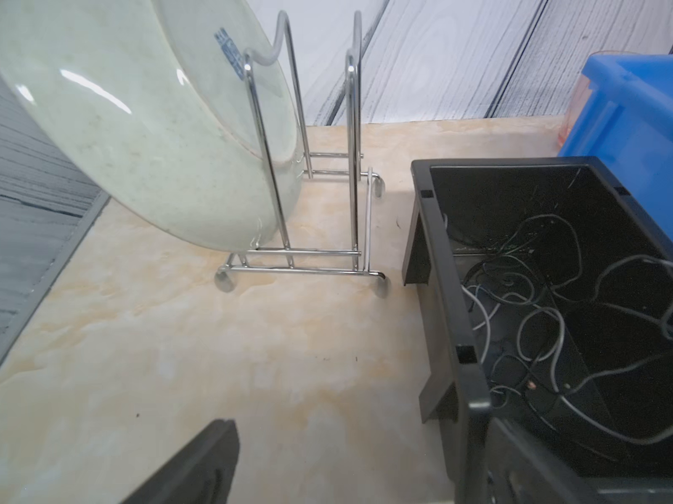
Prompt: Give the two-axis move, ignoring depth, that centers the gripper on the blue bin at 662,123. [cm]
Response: right 15.6 centimeters, up 8.5 centimeters

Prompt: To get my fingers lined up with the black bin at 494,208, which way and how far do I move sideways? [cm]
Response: right 9.5 centimeters

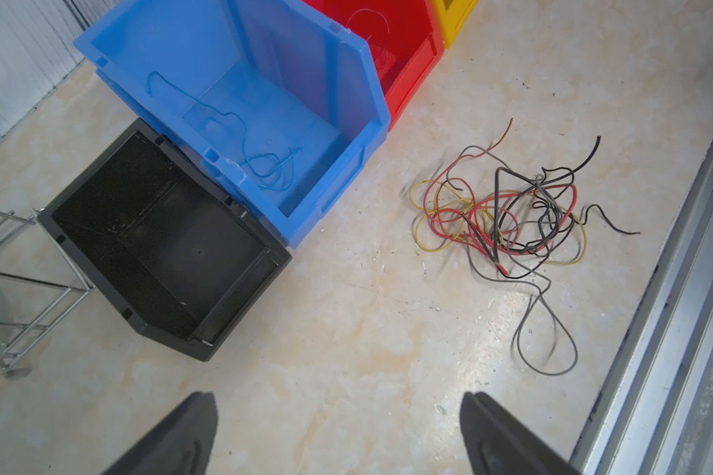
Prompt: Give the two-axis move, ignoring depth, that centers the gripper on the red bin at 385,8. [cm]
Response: right 6.1 centimeters, up 16.5 centimeters

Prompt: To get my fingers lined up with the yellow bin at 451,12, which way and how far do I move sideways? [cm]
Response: right 13.7 centimeters

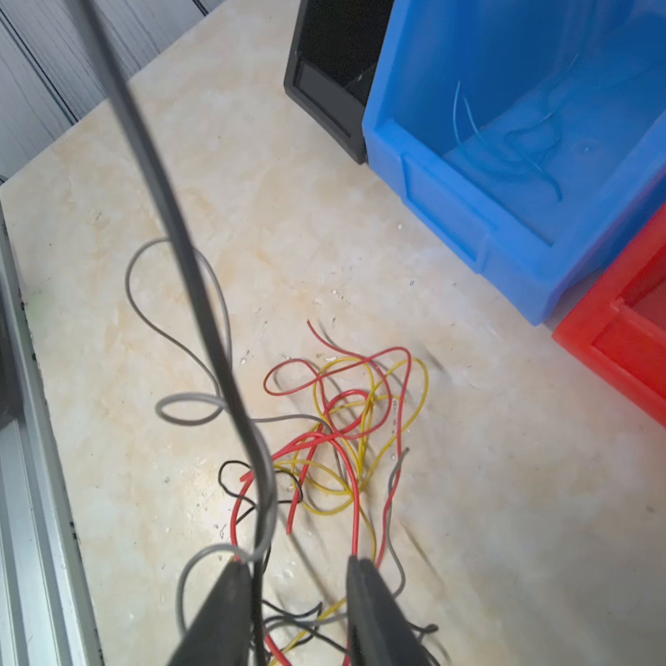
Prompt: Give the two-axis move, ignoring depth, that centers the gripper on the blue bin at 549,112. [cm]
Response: right 16.8 centimeters, up 11.2 centimeters

